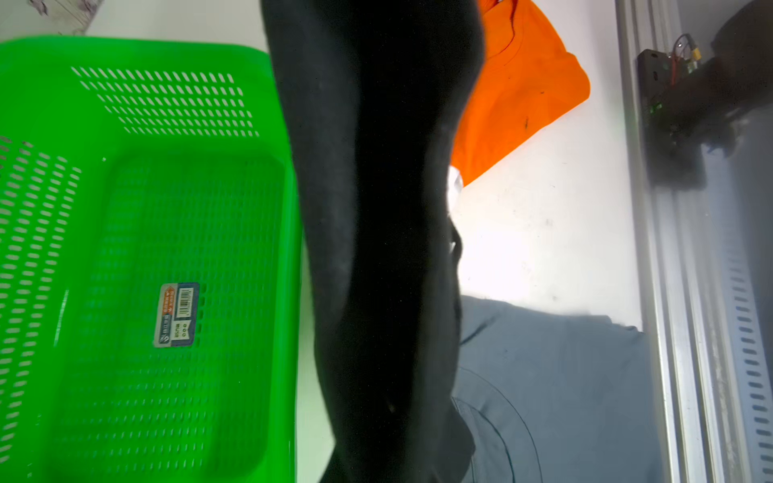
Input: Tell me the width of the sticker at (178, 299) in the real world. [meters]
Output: 0.04 meters
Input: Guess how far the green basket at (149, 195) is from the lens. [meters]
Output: 0.29 meters
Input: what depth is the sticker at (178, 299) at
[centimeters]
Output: 27 centimeters
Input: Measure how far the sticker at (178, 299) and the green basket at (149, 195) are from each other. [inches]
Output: 4 inches
